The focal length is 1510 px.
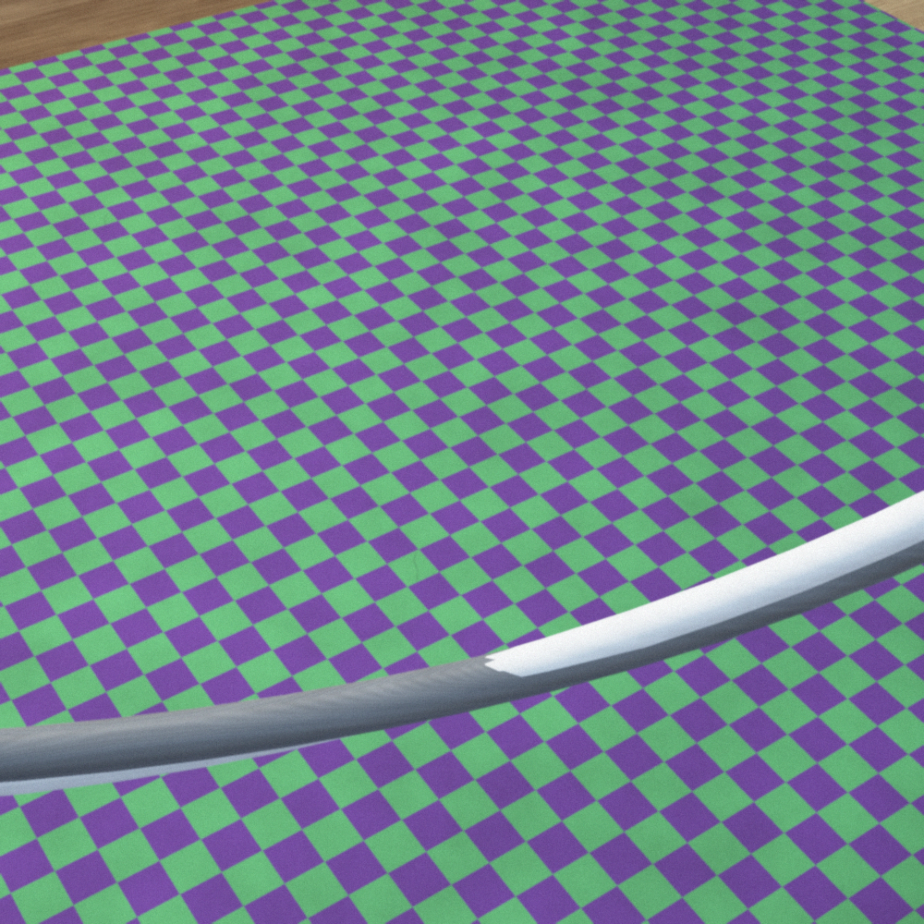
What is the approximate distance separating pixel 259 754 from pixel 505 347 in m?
0.505

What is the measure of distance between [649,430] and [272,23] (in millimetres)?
525

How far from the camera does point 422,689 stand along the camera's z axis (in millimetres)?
360

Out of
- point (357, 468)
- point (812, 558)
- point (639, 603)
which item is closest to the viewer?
point (812, 558)

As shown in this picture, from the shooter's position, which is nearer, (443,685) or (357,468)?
(443,685)

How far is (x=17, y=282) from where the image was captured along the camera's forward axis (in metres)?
0.879

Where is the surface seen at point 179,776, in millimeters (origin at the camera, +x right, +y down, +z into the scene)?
(-116, 129, 621)

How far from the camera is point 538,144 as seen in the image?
101.3cm

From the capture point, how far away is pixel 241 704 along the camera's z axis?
0.360 metres

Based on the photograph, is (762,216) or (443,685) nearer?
(443,685)

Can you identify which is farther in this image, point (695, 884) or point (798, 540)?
point (798, 540)

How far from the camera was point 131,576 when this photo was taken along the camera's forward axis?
705 millimetres

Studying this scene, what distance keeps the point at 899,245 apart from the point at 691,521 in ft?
0.970

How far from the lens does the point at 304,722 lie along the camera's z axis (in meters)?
0.357

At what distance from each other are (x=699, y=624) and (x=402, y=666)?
0.325 m

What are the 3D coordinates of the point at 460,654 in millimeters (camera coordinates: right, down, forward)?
(-1, 86, 674)

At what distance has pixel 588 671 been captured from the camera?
361 millimetres

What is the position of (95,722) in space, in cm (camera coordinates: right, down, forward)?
(-8.6, 6.1, 35.6)

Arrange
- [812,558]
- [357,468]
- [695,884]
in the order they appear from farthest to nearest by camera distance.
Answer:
1. [357,468]
2. [695,884]
3. [812,558]

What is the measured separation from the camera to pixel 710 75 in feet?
3.587

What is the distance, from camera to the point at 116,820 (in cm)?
60.4

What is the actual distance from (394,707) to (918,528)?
0.130 m

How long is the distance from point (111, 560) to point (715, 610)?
0.421 meters
